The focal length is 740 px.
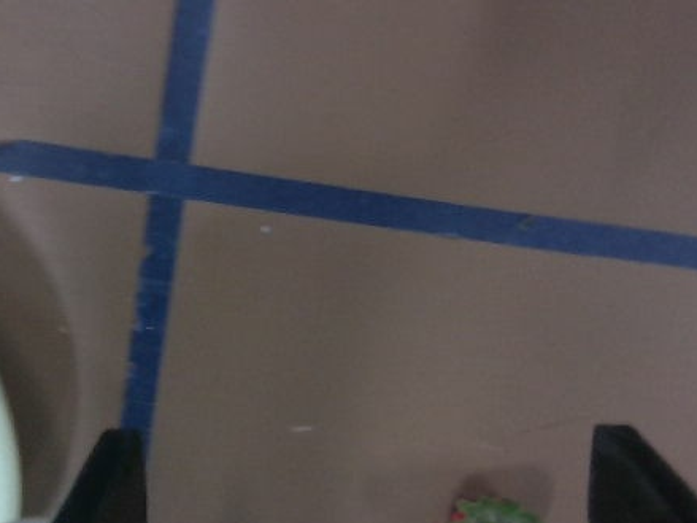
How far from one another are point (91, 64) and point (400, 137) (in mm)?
83

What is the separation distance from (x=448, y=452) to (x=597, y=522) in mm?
97

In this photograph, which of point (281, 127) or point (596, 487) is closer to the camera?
point (596, 487)

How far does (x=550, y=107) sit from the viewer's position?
20.3 cm

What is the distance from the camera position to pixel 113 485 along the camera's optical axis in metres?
0.121

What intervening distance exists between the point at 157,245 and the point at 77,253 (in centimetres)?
2.3

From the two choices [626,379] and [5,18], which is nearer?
[5,18]

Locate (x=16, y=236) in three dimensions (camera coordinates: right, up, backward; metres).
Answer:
(-0.091, 0.007, -0.200)

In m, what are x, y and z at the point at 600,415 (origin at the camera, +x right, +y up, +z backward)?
(0.080, -0.049, -0.238)

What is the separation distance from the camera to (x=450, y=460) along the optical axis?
23.9 cm

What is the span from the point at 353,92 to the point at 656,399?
13.6cm

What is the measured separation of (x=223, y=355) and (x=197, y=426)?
2.6 cm

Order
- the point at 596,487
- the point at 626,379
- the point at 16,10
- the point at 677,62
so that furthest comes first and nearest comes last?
the point at 626,379 > the point at 677,62 > the point at 16,10 > the point at 596,487

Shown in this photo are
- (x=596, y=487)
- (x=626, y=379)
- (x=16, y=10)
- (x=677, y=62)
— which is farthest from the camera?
(x=626, y=379)

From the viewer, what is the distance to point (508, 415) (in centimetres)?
23.5

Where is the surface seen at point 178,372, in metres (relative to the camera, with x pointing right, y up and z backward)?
(-0.051, -0.033, -0.219)

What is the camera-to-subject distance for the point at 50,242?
0.202 meters

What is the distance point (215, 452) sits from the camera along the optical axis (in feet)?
0.754

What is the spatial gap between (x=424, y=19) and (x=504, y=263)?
0.072m

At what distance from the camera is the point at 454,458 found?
0.785 feet

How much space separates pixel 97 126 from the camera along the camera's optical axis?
0.193m

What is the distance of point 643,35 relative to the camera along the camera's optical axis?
199 millimetres
